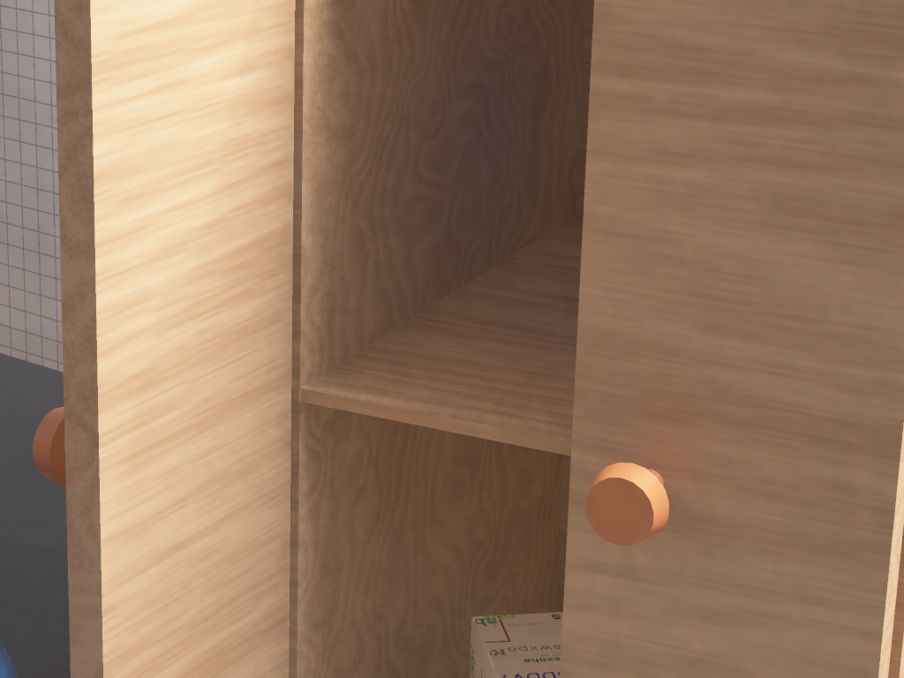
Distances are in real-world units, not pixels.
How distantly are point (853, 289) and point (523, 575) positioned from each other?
1.293 ft

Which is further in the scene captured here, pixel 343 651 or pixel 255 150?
pixel 343 651

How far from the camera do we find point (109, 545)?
790mm

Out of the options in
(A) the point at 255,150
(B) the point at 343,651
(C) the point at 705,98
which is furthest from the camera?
(B) the point at 343,651

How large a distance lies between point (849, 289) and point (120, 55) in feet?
0.788

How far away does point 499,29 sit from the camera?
982mm

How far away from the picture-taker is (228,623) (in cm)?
86.4

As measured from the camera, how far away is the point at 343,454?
0.915 metres

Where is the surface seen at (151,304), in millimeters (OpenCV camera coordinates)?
(-99, -11, 784)

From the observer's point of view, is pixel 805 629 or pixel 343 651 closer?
pixel 805 629

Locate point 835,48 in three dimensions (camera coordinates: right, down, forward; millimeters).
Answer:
(118, -89, 733)

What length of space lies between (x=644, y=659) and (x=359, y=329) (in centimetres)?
17.4

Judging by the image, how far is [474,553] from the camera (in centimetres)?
105.4

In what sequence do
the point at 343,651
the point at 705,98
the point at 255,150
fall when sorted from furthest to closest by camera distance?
the point at 343,651, the point at 255,150, the point at 705,98

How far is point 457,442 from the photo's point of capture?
1.015 metres

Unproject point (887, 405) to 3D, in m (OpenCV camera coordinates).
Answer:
(0.138, 0.021, 0.759)

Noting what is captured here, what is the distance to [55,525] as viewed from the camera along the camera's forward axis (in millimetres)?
1292

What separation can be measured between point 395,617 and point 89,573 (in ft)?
0.723

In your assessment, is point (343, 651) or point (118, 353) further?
point (343, 651)

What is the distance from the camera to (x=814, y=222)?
75.2 centimetres

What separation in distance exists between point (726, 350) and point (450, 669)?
321 millimetres

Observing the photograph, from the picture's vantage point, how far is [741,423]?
2.570ft

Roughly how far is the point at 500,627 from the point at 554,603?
6.07 inches
